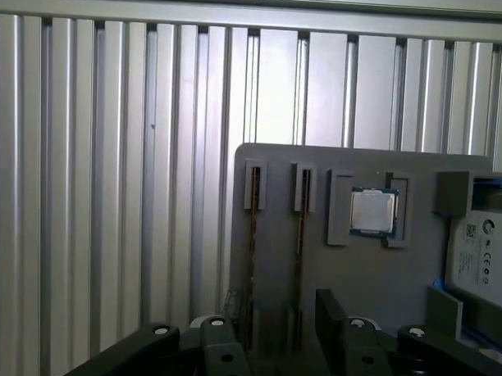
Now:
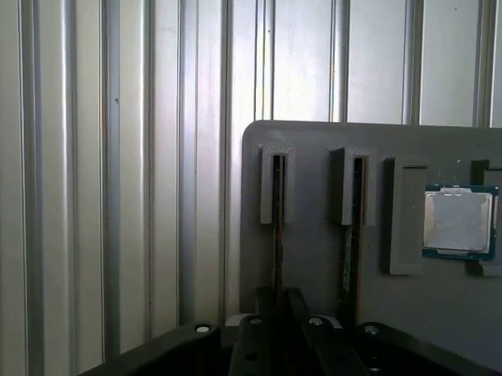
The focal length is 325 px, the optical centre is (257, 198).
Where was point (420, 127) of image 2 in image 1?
[351, 149]
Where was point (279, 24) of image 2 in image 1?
[261, 79]
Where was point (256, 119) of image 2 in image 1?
[244, 142]
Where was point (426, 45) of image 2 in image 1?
[359, 94]
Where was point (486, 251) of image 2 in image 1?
[390, 231]
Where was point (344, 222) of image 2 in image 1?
[295, 209]
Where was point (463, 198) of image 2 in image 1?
[376, 197]
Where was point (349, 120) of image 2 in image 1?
[306, 144]
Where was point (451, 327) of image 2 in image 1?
[370, 282]
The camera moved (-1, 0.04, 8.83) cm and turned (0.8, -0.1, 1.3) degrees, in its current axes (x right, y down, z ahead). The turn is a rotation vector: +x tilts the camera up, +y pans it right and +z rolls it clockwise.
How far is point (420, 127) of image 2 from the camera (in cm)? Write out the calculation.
Match in image 1: (351, 149)
Lens distortion: small
With the camera's turn undone = (351, 149) rotated by (-0.8, 0.1, -1.3) degrees = (350, 151)
Parallax in x = 350 - 420 = -70 px
Pixels from centre = 350 - 257 = 93 px
Depth = (focal length * move right - pixels from centre * move ahead) / parallax = (325 * (-1) - 93 * 8.83) / (-70) = (-325 - 821.19) / (-70) = -1146.19 / (-70) = 16.4 cm
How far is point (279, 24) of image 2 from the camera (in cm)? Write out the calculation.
Match in image 1: (261, 79)
Lens distortion: small
With the camera's turn undone = (261, 79) rotated by (-0.8, 0.1, -1.3) degrees = (259, 84)
Parallax in y = 84 - 24 = 60 px
Pixels from centre = 84 - 198 = -114 px
Depth = (focal length * move down - pixels from centre * move ahead) / parallax = (325 * 0.04 - (-114) * 8.83) / 60 = (13 - (-1006.62)) / 60 = 1019.62 / 60 = 17.0 cm
